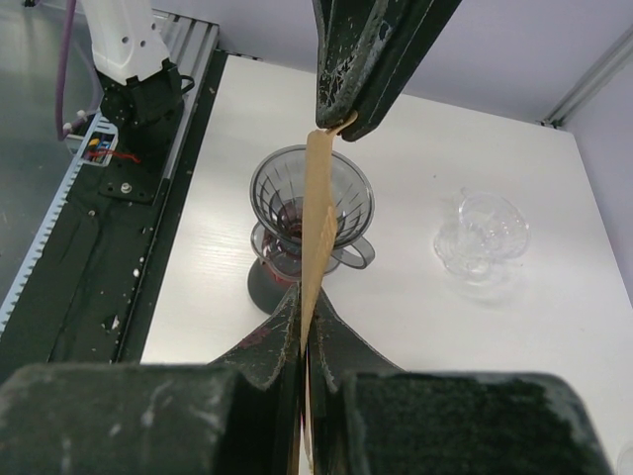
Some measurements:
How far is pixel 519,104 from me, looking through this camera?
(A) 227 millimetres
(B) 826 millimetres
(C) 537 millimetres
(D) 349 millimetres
(B)
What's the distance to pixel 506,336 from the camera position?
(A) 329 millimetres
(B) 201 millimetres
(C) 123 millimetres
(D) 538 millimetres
(D)
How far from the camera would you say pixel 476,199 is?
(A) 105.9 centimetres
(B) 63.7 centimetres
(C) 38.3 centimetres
(B)
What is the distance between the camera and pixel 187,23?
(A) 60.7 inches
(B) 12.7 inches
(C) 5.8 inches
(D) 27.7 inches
(D)
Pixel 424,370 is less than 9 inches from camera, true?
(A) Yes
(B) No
(B)
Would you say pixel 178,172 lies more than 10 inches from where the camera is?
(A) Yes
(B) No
(A)
